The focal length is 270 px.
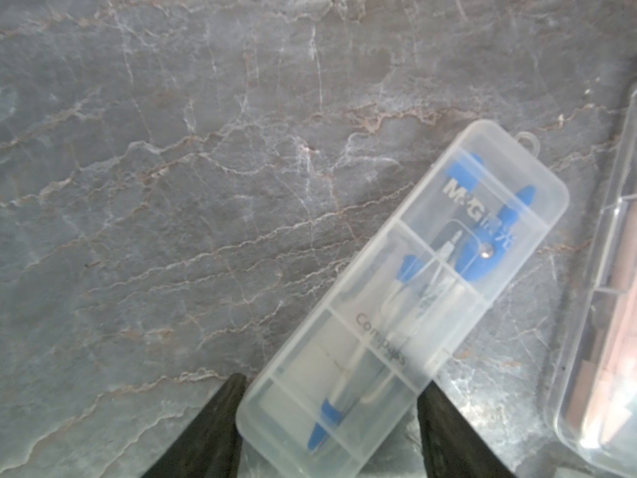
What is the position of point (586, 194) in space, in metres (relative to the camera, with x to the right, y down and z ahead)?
(0.105, -0.016, 0.100)

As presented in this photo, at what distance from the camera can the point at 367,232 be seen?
0.10 metres

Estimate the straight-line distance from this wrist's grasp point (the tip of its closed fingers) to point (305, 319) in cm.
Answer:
2.4

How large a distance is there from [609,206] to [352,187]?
10.1 centimetres

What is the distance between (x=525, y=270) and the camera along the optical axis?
100mm

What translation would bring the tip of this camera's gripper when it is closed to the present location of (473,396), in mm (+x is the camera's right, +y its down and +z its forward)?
(55, 6, 3)

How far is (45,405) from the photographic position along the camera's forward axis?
10.0 cm

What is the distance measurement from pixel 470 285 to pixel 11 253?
162 millimetres

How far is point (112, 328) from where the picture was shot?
100 millimetres

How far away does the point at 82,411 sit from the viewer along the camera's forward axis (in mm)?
100

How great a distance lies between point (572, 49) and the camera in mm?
102

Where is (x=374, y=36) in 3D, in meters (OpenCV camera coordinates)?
(0.022, -0.074, 0.102)

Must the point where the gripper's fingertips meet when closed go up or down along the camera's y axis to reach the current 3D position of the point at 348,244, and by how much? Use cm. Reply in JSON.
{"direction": "up", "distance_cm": 4.7}

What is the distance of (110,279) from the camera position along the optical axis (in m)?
0.10

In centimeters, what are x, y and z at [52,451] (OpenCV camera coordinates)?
(-9.4, 7.0, 9.9)

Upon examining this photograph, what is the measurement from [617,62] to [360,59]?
0.339ft

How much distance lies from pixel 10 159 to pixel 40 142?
0.01 m

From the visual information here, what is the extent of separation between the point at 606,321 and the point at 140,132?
18.8cm

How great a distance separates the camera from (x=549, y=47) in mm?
102

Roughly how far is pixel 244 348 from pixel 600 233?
142 millimetres

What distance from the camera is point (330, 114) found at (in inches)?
4.01

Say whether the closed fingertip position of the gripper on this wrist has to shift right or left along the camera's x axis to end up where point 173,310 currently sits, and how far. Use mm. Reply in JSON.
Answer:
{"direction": "left", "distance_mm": 57}
